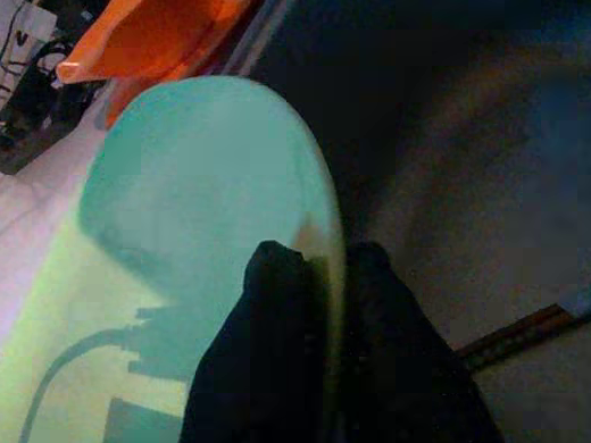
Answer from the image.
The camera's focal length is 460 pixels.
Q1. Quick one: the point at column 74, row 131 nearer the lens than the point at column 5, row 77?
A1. yes

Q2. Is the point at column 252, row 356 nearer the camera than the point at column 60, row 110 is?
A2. yes

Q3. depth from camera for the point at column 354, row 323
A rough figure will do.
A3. about 7 centimeters

